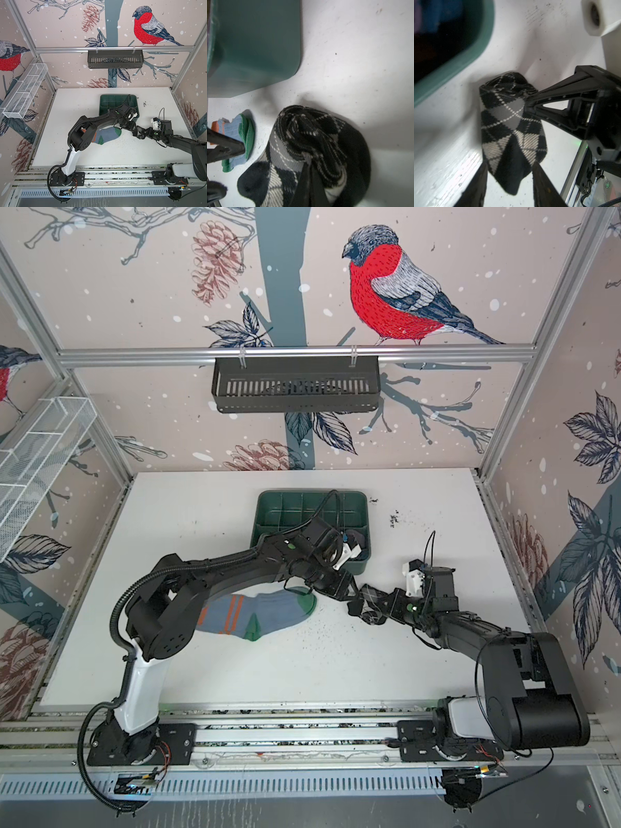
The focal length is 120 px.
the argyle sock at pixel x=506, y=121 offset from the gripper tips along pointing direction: 0.033m
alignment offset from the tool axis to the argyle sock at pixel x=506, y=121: left by 0.002m, up by 0.018m
